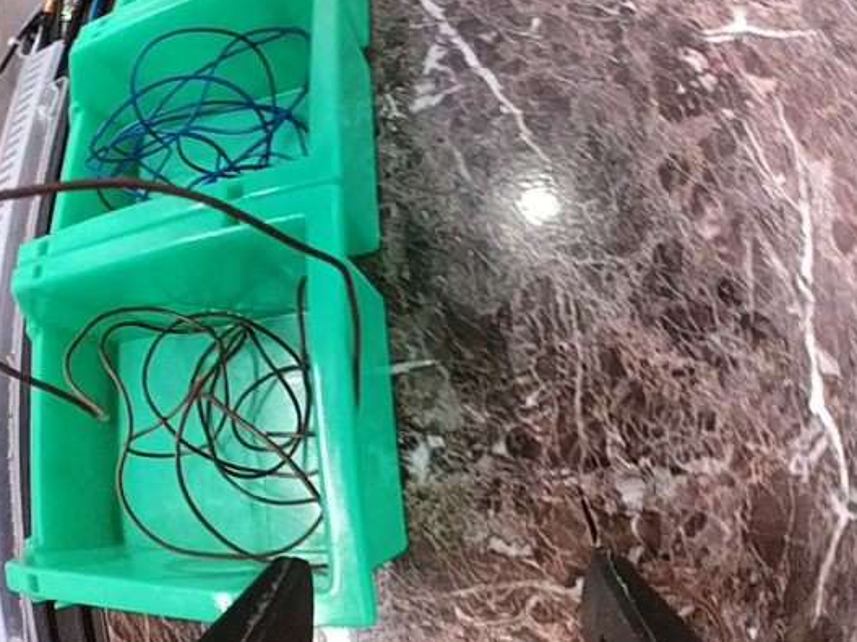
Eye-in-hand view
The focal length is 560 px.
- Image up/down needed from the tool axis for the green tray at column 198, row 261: up
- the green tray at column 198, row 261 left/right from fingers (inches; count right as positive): -3.2
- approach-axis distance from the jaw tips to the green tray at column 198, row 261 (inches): 3.9
